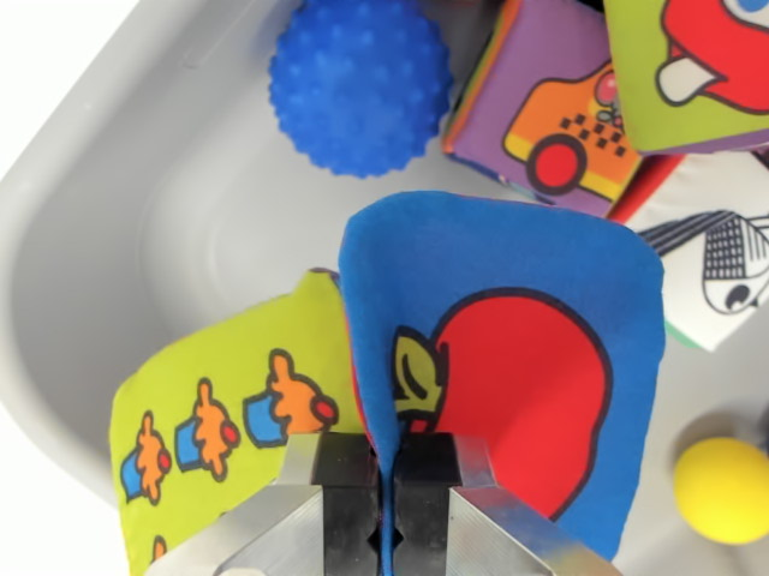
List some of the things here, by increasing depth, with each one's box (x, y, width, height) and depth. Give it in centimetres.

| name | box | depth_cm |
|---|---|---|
| blue spiky ball | [270, 0, 182, 178] | 25.5 |
| yellow ball | [674, 438, 95, 107] | 35.3 |

